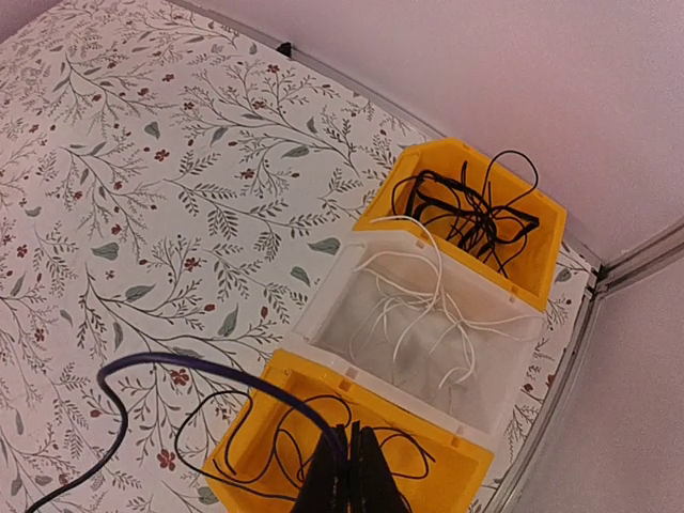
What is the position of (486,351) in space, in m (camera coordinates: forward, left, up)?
(0.276, -0.117, -0.079)

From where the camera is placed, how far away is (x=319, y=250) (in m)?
0.349

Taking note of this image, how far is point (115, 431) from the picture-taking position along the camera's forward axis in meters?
0.253

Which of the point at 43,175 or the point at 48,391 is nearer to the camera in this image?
the point at 48,391

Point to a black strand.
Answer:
(304,407)

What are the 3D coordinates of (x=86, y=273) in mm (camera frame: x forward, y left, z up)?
(303, 258, -18)

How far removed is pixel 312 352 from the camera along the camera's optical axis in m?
0.249

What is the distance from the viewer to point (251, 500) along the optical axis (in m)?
0.212

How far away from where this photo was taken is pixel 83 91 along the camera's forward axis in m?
0.395

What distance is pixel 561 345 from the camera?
34.5 centimetres

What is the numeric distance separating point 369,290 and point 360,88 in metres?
0.290

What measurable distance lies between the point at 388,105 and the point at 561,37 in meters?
0.245

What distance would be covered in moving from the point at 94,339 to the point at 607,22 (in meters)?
0.554

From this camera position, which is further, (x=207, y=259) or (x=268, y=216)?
(x=268, y=216)

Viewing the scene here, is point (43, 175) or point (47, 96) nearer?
point (43, 175)

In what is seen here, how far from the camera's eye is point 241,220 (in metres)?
0.350

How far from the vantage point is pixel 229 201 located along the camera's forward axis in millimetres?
356

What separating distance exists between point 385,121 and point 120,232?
332 mm
